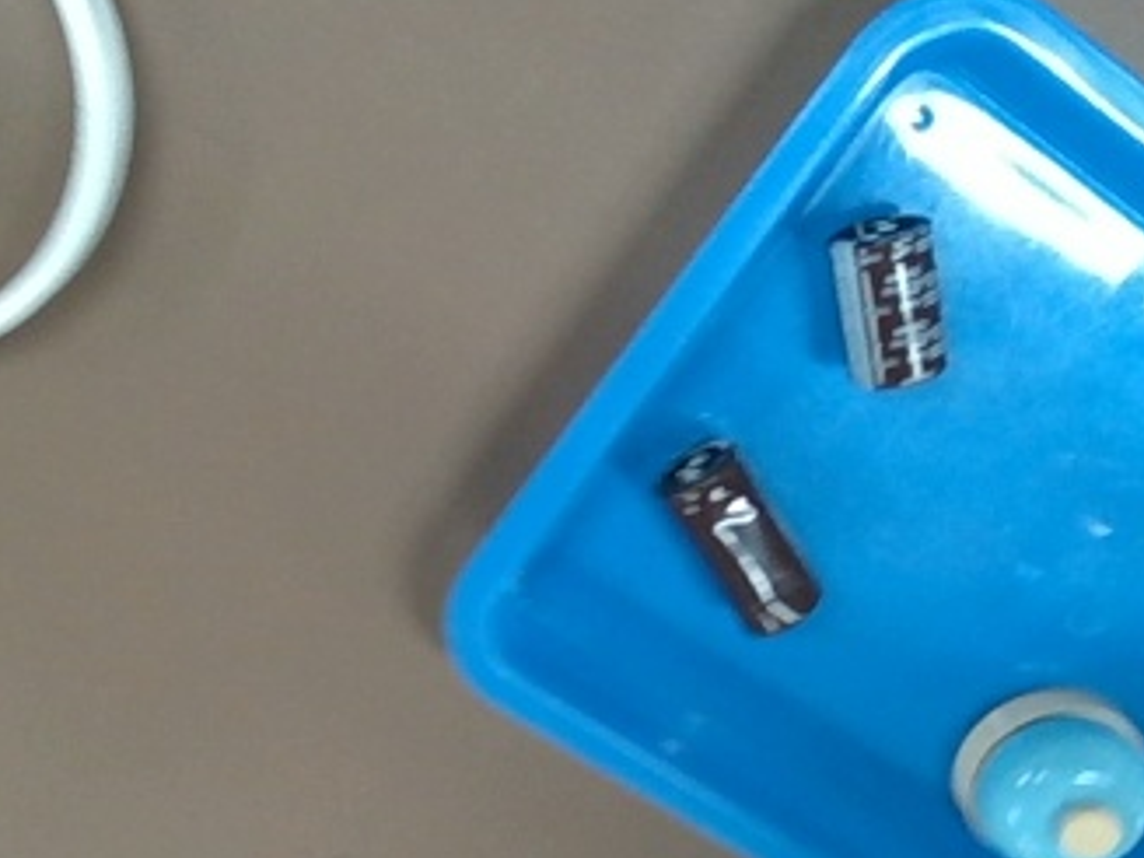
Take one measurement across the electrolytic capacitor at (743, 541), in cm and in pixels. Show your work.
Real size ≈ 6.5 cm
Opposite edges: (687, 453), (794, 621)
Size in pixels = √((794 − 687)² + (621 − 453)²) = 199 px
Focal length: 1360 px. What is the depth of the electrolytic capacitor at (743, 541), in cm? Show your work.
Depth = focal length × real size / size in pixels = 1360 × 6.5 / 199 = 44.4 cm
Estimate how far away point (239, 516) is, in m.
0.469
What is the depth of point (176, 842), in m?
0.525
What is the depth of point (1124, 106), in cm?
37.4
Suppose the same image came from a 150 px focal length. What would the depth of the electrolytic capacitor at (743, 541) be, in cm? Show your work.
Depth = focal length × real size / size in pixels = 150 × 6.5 / 199 = 4.9 cm
